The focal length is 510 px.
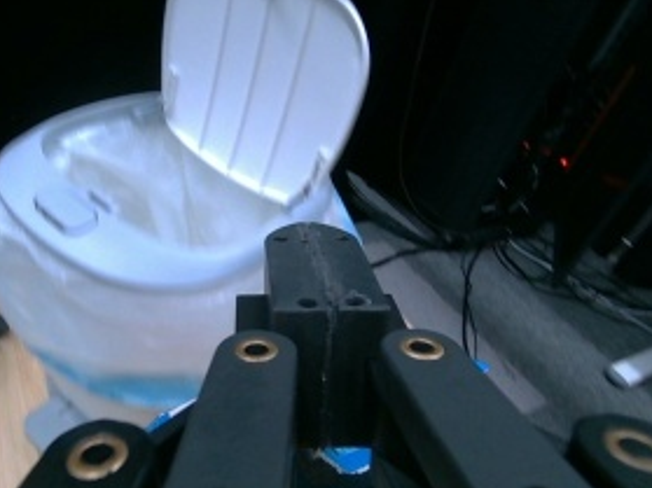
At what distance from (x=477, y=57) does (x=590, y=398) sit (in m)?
1.055

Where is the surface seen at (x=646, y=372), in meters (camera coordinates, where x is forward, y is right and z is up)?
(1.693, 0.971, -0.392)

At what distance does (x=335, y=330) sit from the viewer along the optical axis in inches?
3.18

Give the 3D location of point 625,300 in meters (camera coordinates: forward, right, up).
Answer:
(2.000, 1.080, -0.202)

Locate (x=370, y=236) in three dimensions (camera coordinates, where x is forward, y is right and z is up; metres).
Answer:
(1.883, 0.154, 0.027)

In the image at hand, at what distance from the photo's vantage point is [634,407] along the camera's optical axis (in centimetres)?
160.4

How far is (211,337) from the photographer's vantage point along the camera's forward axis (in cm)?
27.9

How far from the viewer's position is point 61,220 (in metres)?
0.260

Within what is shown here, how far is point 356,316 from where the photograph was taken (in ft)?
0.265

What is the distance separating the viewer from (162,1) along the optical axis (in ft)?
4.108

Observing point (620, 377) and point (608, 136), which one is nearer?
point (620, 377)

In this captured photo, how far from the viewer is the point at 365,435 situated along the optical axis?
0.084 meters

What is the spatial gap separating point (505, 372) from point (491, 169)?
0.632m

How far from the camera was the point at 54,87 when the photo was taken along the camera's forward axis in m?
1.263

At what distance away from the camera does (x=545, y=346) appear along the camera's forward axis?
5.578 ft

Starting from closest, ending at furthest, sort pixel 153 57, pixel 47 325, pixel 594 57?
pixel 47 325 < pixel 153 57 < pixel 594 57

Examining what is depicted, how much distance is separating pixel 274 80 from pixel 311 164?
6.2 cm

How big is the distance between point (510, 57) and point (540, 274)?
2.764 ft

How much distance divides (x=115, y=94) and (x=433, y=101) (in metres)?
1.021

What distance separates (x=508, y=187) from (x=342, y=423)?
1996 millimetres

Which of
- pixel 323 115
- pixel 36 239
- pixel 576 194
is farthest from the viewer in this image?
pixel 576 194

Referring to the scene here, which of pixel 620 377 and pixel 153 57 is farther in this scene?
pixel 620 377

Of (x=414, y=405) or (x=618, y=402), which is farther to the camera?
(x=618, y=402)
